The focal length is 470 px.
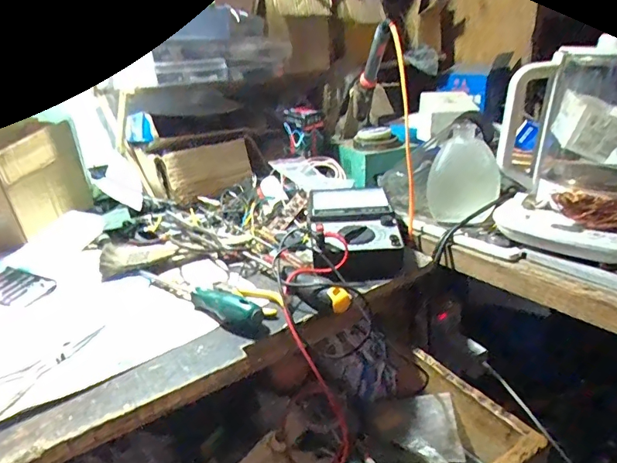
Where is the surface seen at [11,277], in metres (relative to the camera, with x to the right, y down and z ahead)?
(-0.370, 0.057, 0.581)

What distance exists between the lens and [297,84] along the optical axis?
851 millimetres

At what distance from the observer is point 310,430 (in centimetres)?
53.7

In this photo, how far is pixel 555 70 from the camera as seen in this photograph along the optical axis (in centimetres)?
54.4

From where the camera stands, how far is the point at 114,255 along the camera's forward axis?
583 mm

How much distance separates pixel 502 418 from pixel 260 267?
1.022 ft

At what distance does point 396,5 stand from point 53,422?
103.7 cm

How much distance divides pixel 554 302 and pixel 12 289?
62.0cm

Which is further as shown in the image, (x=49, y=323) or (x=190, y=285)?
(x=190, y=285)

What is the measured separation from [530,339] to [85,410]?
56.2 centimetres

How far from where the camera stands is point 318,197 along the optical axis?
684 millimetres

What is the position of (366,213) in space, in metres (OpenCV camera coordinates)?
(0.075, -0.023, 0.603)

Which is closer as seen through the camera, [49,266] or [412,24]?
[49,266]

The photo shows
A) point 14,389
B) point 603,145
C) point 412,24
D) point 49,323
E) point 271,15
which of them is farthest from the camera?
point 412,24

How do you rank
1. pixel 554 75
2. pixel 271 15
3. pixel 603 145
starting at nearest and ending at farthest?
pixel 554 75 → pixel 603 145 → pixel 271 15

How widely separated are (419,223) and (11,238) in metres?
0.565

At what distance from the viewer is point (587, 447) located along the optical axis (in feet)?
2.216

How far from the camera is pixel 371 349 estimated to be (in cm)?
57.8

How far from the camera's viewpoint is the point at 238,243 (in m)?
0.607

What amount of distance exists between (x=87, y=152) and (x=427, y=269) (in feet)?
2.263

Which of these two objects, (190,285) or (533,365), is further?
(533,365)

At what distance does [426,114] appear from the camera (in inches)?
36.05

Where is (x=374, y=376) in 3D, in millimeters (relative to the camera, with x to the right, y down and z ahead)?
(81, 178, 573)
